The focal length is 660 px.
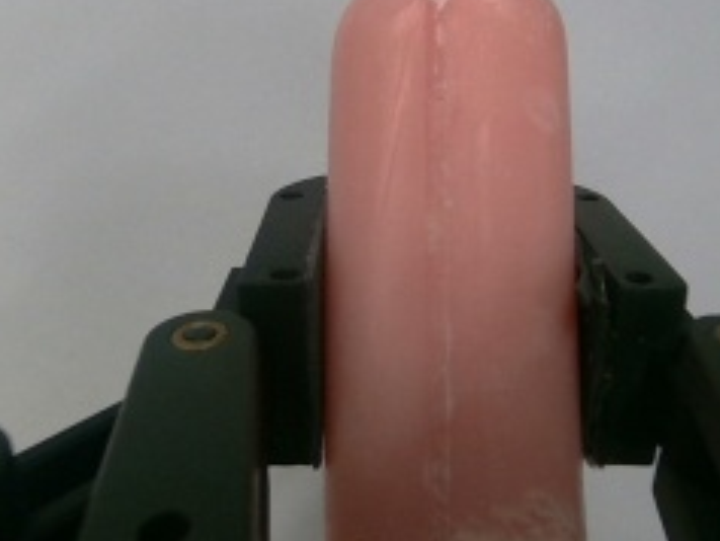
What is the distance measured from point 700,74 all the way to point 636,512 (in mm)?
125

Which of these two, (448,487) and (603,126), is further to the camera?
(603,126)

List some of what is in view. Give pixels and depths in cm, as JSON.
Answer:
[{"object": "pink sausage", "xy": [451, 293], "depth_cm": 6.8}]

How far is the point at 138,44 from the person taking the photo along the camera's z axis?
185mm

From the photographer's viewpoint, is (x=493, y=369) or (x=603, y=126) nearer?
(x=493, y=369)

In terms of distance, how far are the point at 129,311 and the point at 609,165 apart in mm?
135

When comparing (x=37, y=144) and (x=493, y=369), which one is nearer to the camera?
(x=493, y=369)

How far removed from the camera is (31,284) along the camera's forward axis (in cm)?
17.0

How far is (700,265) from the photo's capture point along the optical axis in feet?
0.579

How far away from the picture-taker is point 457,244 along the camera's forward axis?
0.068 metres

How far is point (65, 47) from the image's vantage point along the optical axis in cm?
18.4

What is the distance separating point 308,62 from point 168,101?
0.040 m

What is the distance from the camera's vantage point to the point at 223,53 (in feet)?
0.608

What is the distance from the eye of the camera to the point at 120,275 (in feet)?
0.562

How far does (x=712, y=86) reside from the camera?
7.37 inches

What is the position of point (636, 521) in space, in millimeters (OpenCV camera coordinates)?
(69, 62, 162)

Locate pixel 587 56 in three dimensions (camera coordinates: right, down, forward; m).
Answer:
(0.067, -0.063, 0.188)
